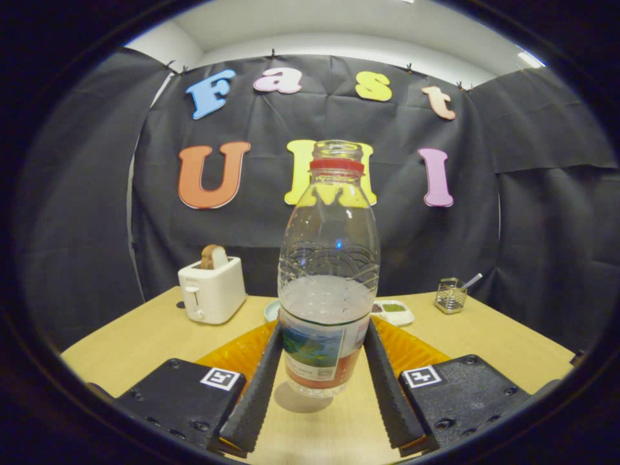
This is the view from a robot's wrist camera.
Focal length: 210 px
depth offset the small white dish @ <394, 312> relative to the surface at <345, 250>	0.427 m
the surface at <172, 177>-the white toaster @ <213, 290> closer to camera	the white toaster @ <213, 290>
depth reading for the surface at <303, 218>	0.110 m
